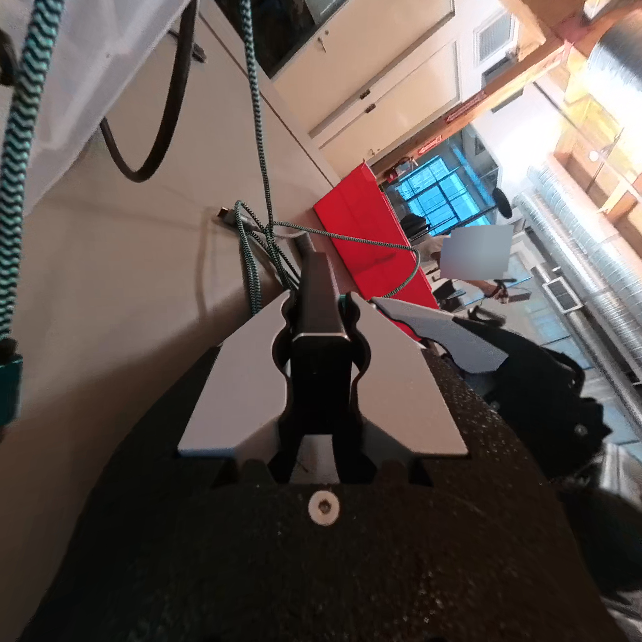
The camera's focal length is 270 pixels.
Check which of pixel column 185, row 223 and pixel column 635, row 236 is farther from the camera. Pixel column 635, row 236, I'd say.
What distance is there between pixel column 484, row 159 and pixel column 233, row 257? Around 618.8 cm, point to point.
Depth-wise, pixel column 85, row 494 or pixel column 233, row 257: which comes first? Pixel column 85, row 494 sits closer.
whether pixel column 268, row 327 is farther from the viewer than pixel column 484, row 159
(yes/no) No
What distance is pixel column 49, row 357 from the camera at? 8.7 cm.
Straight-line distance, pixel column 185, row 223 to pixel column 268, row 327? Best guess: 11.2 cm.
